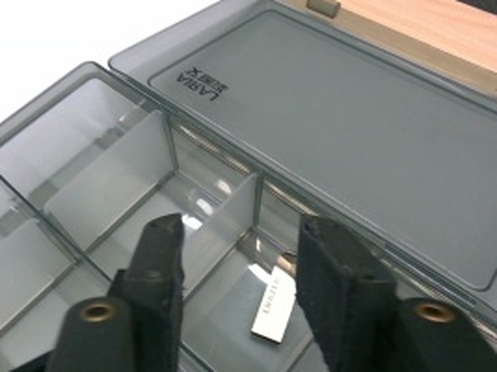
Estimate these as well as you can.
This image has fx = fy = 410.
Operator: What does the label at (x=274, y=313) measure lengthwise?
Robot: 2.7 cm
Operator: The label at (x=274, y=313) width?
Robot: 1.2 cm
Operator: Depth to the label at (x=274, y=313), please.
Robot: 15.9 cm
